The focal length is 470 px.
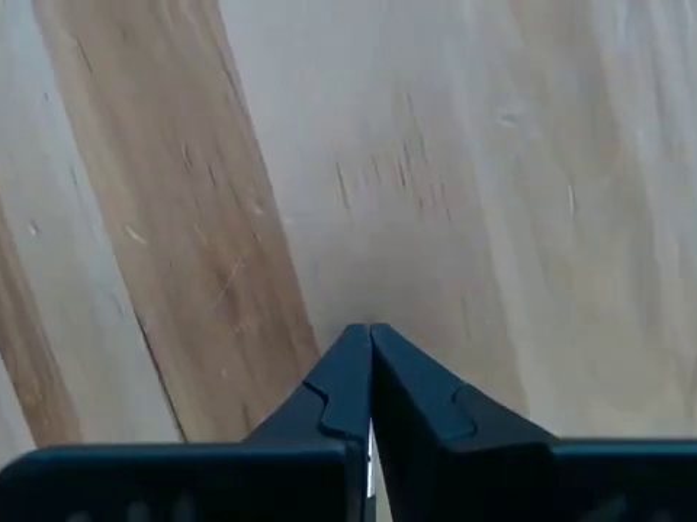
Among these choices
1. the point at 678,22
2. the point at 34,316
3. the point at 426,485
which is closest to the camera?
the point at 426,485

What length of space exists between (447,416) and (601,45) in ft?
0.25

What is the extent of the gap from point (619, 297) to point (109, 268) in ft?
0.39

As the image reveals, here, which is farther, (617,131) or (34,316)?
(34,316)

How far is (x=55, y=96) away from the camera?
4.27 inches

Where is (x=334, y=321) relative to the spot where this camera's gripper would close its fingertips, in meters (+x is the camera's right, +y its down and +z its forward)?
(-0.009, -0.005, 0.002)

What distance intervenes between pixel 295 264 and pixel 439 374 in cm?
4.5

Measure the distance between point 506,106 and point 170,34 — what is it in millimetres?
74

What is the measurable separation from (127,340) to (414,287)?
0.244 feet

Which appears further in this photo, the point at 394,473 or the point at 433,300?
the point at 433,300

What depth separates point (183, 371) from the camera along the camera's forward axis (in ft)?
0.39

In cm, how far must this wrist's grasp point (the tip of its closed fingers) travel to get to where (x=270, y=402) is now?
3.2

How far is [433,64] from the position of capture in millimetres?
97

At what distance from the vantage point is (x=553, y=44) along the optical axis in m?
0.09

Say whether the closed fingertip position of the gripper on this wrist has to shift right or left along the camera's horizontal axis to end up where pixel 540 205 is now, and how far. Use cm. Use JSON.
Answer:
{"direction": "right", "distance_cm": 3.4}

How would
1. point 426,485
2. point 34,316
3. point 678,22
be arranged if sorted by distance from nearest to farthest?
point 426,485 → point 678,22 → point 34,316

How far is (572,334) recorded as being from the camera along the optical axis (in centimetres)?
10.5

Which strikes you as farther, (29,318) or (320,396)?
(29,318)

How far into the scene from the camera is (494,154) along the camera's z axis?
0.10 metres

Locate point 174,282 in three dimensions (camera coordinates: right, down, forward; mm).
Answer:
(-43, 5, 114)

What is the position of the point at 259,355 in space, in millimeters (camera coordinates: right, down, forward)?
(-22, 23, 116)

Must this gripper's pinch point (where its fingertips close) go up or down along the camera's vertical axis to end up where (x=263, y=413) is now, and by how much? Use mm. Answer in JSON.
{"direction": "down", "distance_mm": 20}

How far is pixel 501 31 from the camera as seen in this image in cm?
9.5

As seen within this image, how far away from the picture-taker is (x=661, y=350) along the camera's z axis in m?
0.10

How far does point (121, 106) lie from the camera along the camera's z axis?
10.7 cm

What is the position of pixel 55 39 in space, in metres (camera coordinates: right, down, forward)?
(-0.068, -0.051, 0.106)
